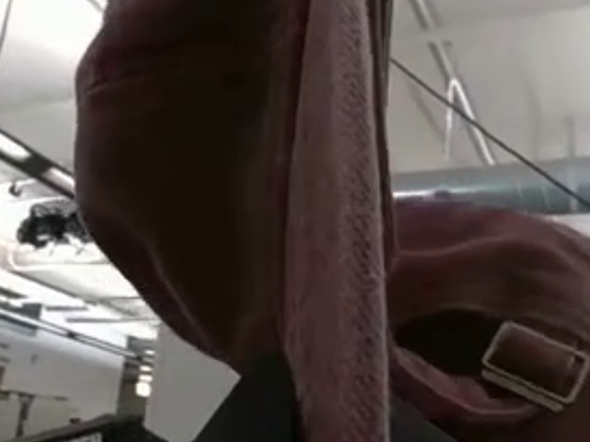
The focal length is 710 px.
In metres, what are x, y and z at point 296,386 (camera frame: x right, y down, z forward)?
(0.000, 0.021, 0.090)

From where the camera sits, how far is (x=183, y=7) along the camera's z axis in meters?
0.134

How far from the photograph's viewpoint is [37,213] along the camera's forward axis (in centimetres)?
480.8

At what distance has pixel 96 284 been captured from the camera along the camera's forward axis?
16.026 feet

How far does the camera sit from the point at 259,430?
7.6 cm

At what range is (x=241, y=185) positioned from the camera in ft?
0.435

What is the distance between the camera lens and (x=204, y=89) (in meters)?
0.134

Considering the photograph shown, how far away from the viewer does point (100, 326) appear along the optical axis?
15.830 ft

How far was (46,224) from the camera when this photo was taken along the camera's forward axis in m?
4.792

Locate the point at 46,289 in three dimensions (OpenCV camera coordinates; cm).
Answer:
(-176.1, 48.4, 484.8)

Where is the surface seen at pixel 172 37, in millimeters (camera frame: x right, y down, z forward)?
(-24, -35, 136)

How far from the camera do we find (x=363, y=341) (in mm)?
78
